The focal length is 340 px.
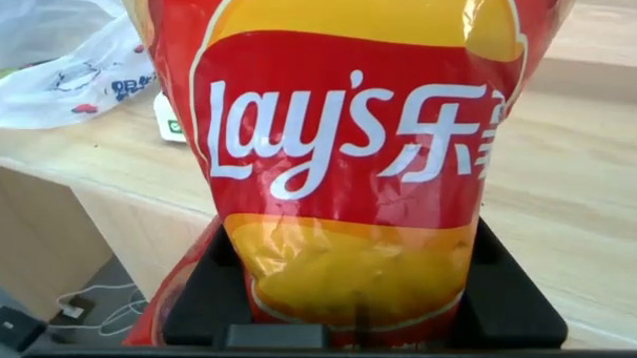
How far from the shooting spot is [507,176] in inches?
14.56

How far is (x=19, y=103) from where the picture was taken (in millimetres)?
440

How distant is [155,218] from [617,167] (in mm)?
501

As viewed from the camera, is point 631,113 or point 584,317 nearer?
point 584,317

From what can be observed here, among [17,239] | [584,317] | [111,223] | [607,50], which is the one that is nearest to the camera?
[584,317]

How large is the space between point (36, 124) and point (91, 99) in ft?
0.25

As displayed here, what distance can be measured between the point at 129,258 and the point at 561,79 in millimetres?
680

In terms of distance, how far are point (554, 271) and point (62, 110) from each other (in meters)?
0.60

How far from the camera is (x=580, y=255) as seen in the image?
299 millimetres

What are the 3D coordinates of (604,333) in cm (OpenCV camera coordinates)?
(20.8, 11.2, 25.3)

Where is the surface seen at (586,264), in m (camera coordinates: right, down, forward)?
(0.227, 0.072, 0.294)

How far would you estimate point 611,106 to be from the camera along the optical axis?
464 mm

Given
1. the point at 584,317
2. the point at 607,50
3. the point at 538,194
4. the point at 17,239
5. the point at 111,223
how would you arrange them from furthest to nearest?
the point at 17,239 → the point at 607,50 → the point at 111,223 → the point at 538,194 → the point at 584,317

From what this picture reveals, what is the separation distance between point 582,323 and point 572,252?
67mm

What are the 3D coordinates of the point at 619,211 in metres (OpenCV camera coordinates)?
(0.289, 0.031, 0.333)

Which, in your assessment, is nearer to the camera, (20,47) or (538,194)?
(538,194)

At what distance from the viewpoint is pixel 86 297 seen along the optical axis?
4.551ft

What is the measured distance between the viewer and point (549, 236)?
314mm

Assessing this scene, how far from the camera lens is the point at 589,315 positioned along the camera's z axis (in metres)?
0.26

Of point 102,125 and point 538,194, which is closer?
point 538,194

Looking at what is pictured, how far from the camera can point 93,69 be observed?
47.0 centimetres

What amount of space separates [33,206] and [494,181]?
1.35 m

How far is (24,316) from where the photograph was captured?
128.4 cm
